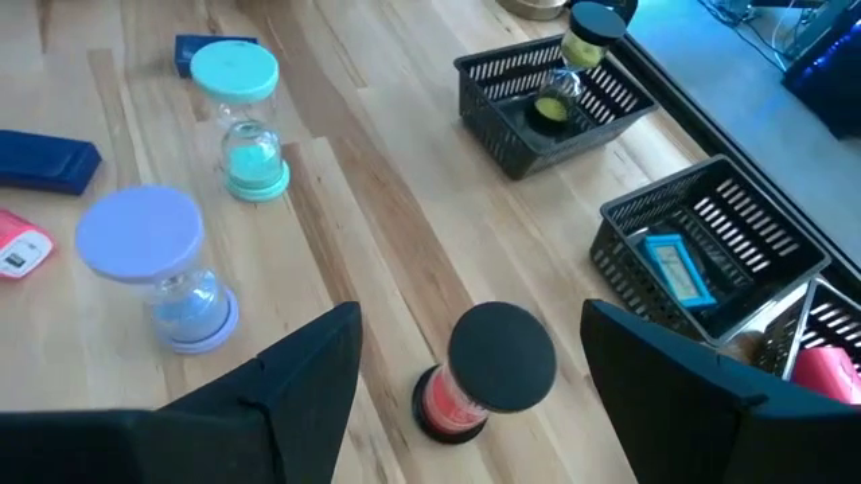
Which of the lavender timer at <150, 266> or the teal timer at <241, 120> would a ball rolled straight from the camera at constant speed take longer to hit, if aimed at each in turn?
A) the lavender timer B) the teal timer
B
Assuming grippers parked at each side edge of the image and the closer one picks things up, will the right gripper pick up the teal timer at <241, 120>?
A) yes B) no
B
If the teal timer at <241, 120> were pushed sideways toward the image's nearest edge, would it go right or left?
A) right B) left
B
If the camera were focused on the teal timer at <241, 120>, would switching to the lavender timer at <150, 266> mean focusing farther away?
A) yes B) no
B
